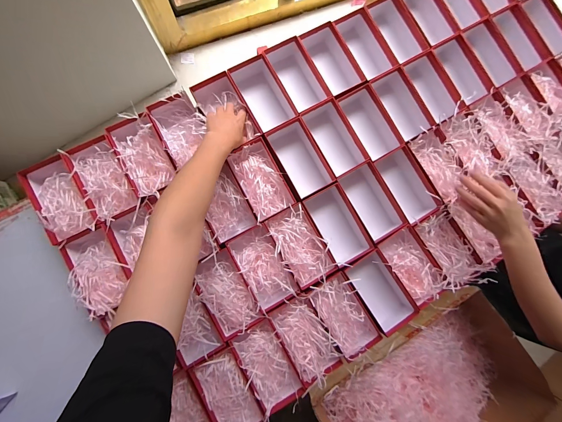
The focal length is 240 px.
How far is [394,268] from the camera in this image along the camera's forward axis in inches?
20.35

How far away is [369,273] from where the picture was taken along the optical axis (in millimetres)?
559

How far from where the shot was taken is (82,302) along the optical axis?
0.445m

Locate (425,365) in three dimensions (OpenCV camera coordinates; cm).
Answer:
(34.9, 37.1, 59.0)

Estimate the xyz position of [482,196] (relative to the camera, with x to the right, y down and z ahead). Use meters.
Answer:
(0.365, -0.026, 0.442)

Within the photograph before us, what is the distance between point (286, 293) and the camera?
1.666 feet

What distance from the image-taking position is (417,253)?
525mm

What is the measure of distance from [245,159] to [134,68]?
1.255m

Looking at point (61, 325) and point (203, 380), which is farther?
point (61, 325)

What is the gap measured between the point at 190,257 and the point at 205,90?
0.391 metres

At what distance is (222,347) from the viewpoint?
1.524 ft

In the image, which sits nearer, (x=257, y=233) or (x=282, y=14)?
(x=257, y=233)

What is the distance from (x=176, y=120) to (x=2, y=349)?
31.52 inches

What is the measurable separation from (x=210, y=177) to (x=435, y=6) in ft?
2.234

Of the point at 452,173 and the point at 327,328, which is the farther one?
the point at 452,173

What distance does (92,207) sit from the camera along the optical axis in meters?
0.474

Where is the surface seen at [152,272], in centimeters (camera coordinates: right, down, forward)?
(-12.6, 6.0, 23.9)

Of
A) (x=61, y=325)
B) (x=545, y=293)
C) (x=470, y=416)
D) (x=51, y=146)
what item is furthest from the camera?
(x=51, y=146)

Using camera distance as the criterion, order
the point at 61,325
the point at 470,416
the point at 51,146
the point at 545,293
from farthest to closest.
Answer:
the point at 51,146 > the point at 61,325 > the point at 470,416 > the point at 545,293

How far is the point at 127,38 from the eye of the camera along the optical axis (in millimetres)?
1199

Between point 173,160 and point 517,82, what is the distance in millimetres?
819

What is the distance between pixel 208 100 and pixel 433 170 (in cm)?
51.4

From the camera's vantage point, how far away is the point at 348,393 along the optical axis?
0.586 m
